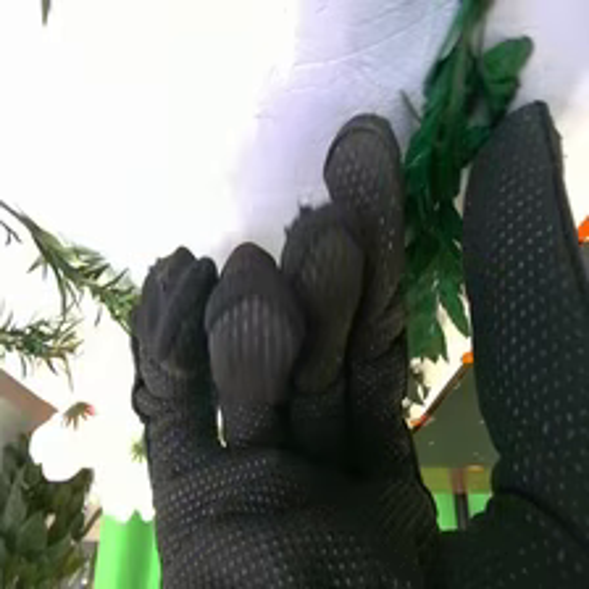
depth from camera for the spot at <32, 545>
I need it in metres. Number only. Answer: 2.41
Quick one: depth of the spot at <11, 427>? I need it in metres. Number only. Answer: 2.54
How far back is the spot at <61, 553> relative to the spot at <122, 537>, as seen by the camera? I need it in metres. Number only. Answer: 1.30
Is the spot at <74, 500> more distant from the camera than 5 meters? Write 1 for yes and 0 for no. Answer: 0
